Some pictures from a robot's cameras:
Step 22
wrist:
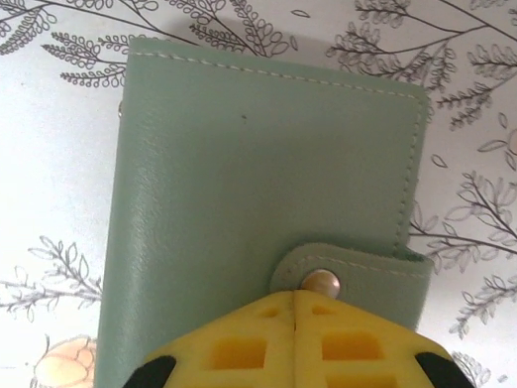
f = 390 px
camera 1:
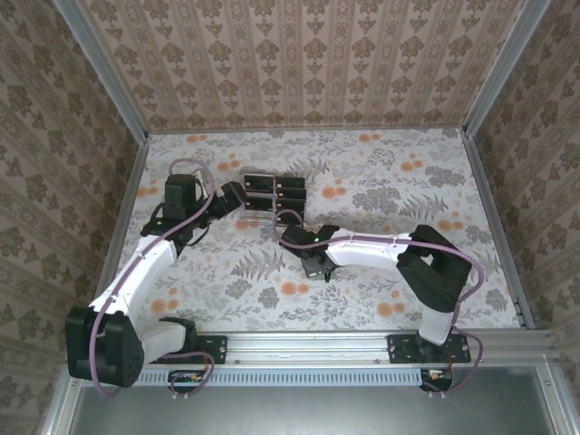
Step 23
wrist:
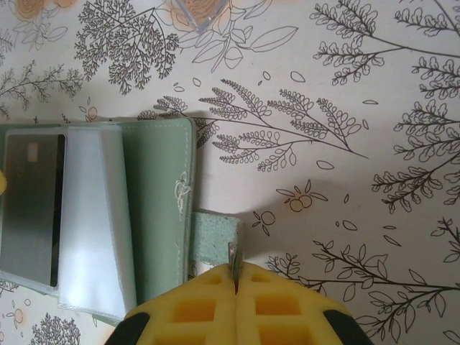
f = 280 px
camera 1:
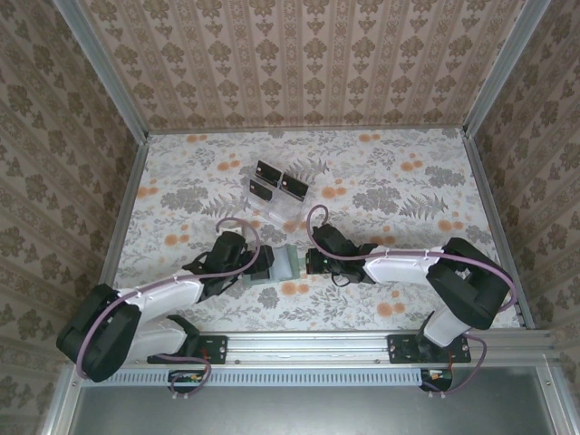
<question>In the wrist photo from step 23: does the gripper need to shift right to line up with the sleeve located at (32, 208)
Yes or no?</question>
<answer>No</answer>
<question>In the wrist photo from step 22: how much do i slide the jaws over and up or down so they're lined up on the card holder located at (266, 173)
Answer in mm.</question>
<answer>6 mm left, then 30 mm up</answer>
